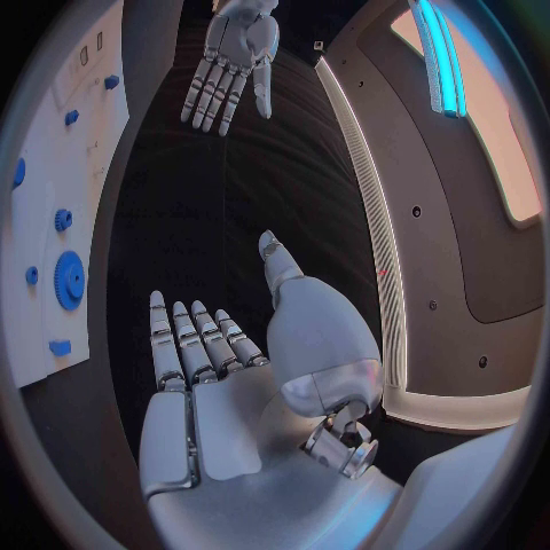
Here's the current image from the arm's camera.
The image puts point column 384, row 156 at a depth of 106.4 cm.
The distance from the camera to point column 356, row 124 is 122.2 cm.
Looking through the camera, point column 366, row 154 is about 115.5 cm away.
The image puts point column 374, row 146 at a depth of 113.1 cm.
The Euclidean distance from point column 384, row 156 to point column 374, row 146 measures 15.4 cm.
